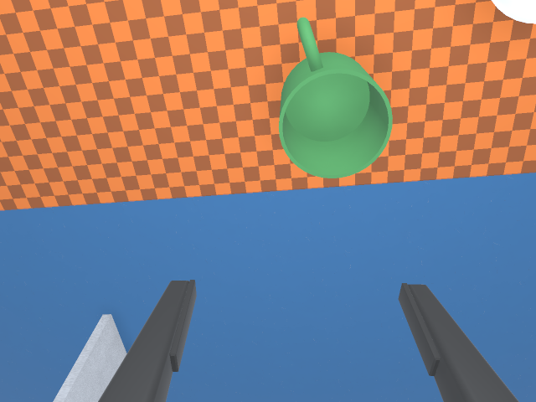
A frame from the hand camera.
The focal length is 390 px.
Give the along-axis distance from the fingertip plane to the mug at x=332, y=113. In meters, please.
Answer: About 0.272 m
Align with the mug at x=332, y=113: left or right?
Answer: Right
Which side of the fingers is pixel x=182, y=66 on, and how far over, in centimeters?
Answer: Left by 9.4 cm
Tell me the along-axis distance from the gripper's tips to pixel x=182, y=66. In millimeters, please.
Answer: About 282 mm
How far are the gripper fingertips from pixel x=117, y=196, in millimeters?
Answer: About 359 mm
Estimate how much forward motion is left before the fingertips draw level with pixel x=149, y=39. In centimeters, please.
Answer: About 28.4 cm
